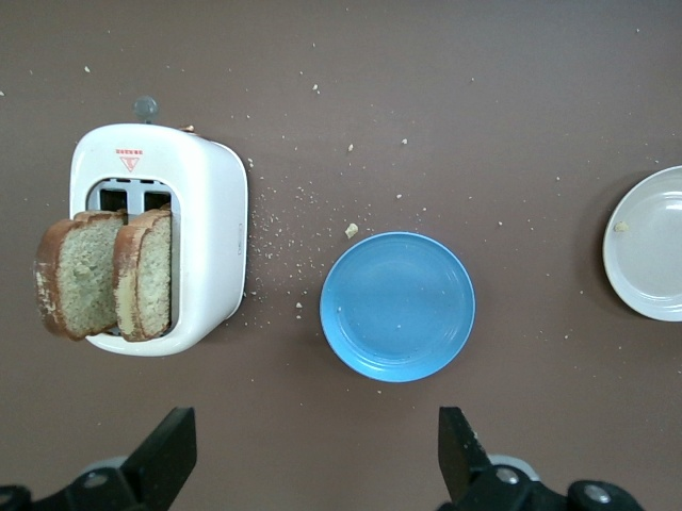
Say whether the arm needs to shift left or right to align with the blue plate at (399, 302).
right

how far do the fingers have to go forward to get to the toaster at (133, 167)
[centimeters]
~21.6 centimeters

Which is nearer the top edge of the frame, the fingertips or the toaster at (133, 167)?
the toaster at (133, 167)

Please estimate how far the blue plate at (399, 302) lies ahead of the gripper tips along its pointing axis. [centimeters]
~37.8 centimeters

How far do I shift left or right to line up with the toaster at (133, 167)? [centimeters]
left 17.9 centimeters

